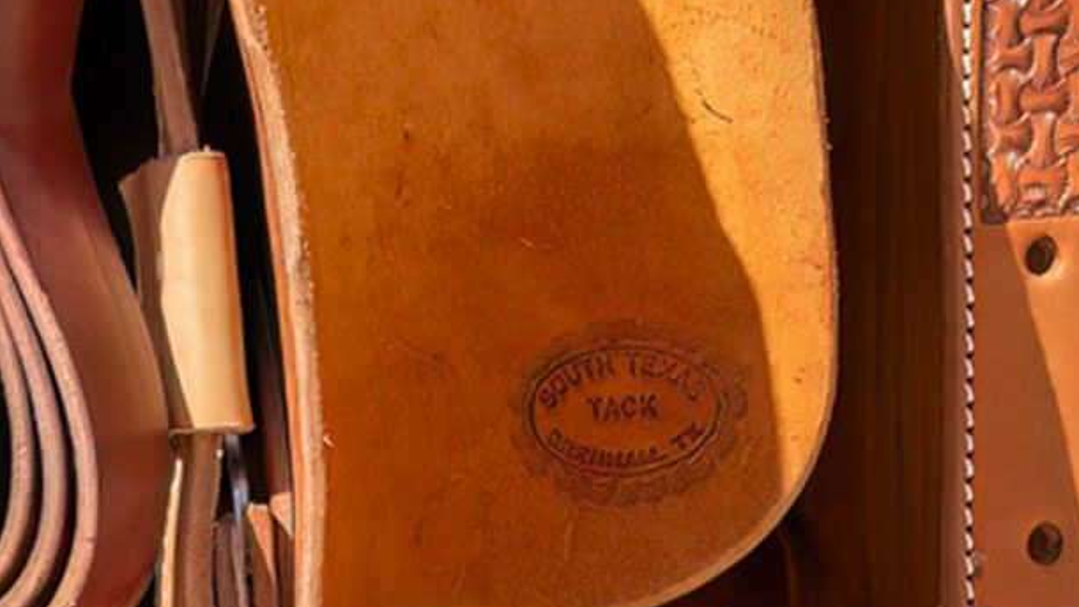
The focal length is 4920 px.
Q: Work out how far the leather keeper loop seen at 191,287 is from the camera's viewpoint.
A: 4.0ft
Q: For this image, determine the depth of the surface at 1021,425.
A: 4.1ft
Q: i need the depth for the surface at 183,436
A: 4.0ft
Q: Could you estimate how far the surface at 38,576 is from the camera?
A: 3.9ft
Q: dist the surface at 183,436 to the surface at 1021,425?
A: 0.7ft
